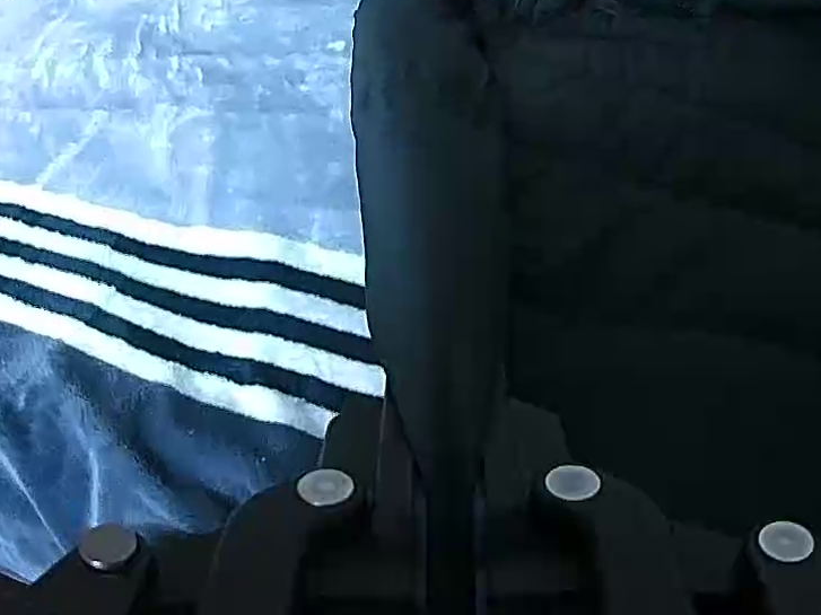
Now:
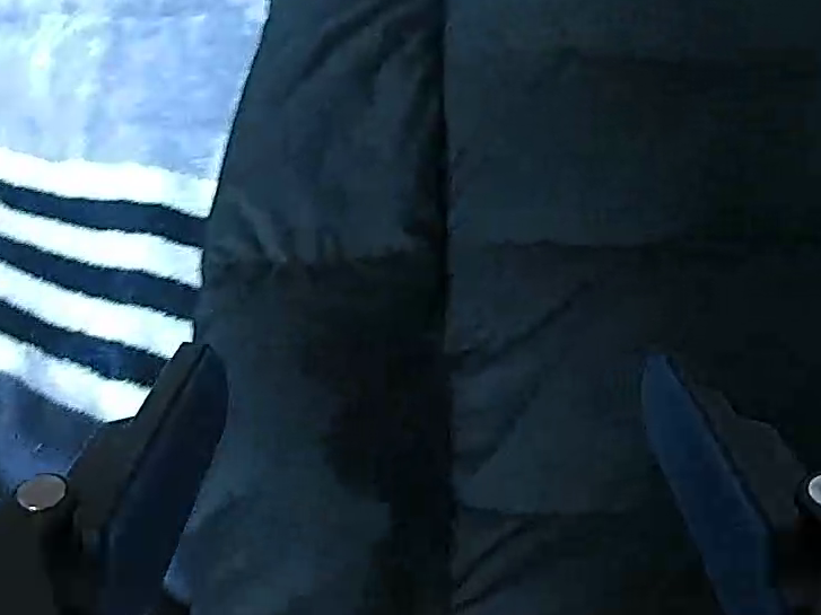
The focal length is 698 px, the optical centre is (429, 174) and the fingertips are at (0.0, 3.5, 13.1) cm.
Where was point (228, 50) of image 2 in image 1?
[319, 144]
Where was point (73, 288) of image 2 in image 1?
[208, 321]
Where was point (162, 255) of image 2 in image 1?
[279, 297]
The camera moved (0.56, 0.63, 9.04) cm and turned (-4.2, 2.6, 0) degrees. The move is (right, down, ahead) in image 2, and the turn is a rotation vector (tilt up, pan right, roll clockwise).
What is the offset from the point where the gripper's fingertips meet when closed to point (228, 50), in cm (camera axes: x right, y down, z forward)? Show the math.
In image 1: (319, 144)
Lens distortion: too large to triangulate
Depth ≈ 26.9 cm
Right of the camera ≈ -8.1 cm
Down from the camera ≈ -5.0 cm
Offset = (right, down, depth) − fingertips = (-8.1, -5.0, 26.9) − (0.0, 3.5, 13.1) = (-8.1, -8.5, 13.8) cm
Between the fingers? no
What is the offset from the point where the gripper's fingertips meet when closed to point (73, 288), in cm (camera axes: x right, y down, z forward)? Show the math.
In image 1: (208, 321)
Lens distortion: too large to triangulate
Depth ≈ 20.8 cm
Right of the camera ≈ -11.8 cm
Down from the camera ≈ 3.8 cm
Offset = (right, down, depth) − fingertips = (-11.8, 3.8, 20.8) − (0.0, 3.5, 13.1) = (-11.8, 0.3, 7.7) cm
Between the fingers? no
